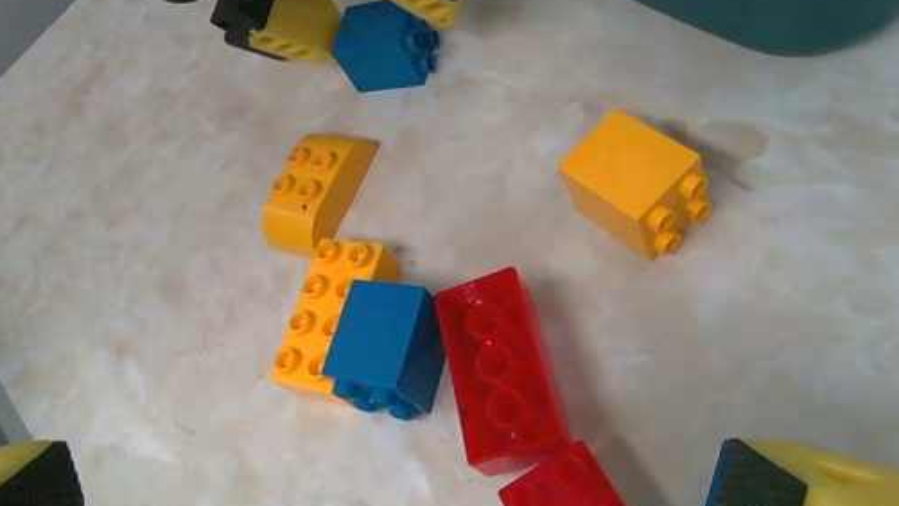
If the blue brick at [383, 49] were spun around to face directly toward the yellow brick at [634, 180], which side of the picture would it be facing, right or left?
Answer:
Right
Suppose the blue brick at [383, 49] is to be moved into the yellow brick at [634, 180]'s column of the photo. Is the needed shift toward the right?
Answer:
Yes
